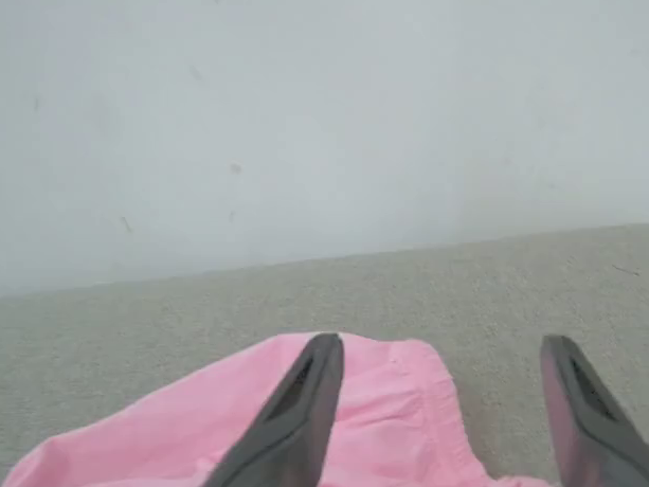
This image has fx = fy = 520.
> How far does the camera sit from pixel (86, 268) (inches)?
approx. 24.6 in
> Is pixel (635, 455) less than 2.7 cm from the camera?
no
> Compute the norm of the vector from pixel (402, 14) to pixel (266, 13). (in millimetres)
approx. 114 mm
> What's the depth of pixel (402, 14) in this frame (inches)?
approx. 18.1 in
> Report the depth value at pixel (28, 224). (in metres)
approx. 0.600 m
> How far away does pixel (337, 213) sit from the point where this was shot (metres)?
approx. 0.568 m
